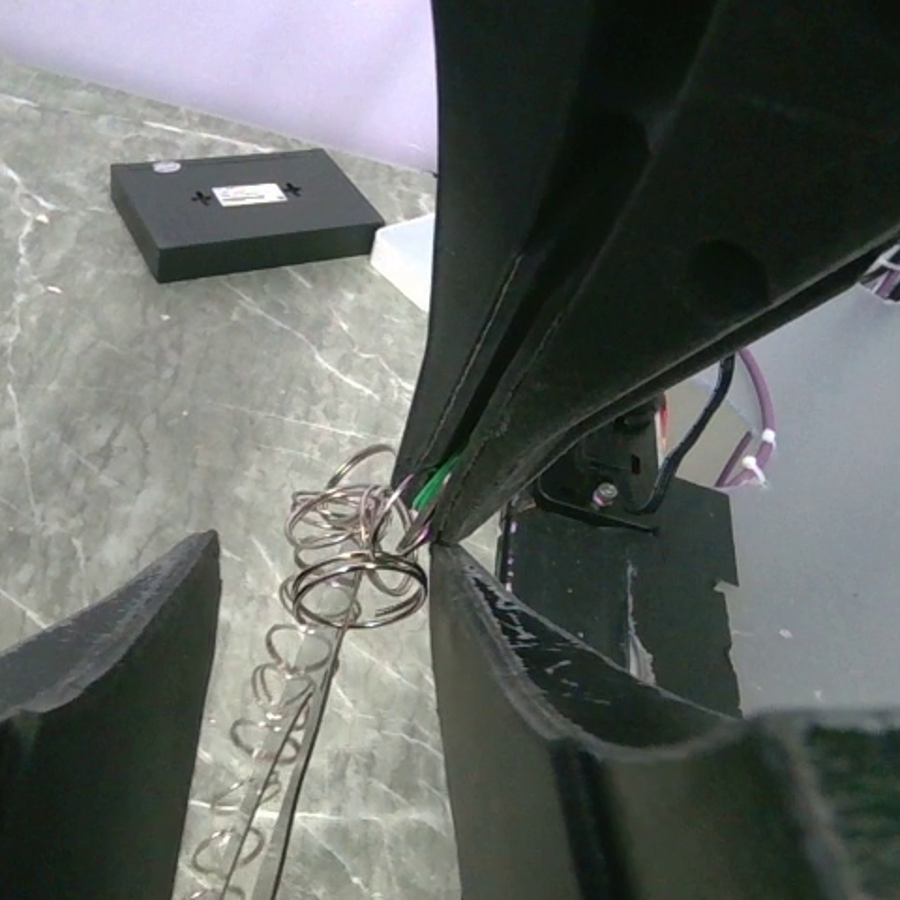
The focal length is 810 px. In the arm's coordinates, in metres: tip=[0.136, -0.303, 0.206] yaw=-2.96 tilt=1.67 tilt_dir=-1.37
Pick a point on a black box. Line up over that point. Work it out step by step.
Black box: pixel (227, 214)
Spot straight below the gripper: (242, 883)
Error right in the image ≈ -0.054 m
Error up in the image ≈ 0.381 m
Image right, in the arm's axes = (cos(yaw), sin(yaw)) = (cos(-2.96), sin(-2.96)) = (-0.984, -0.181)
Image up, in the arm's axes = (-sin(yaw), cos(yaw)) = (0.181, -0.984)
Move = error right × image right + error up × image up = -0.054 × (-0.984, -0.181) + 0.381 × (0.181, -0.984) = (0.122, -0.365) m
New position = tip + move = (0.136, -0.303) + (0.122, -0.365) = (0.258, -0.668) m
Length of the move = √(0.122² + (-0.365)²) = 0.385 m
Lined up before the move (within 0.02 m)? 0.385 ≥ 0.02, so no
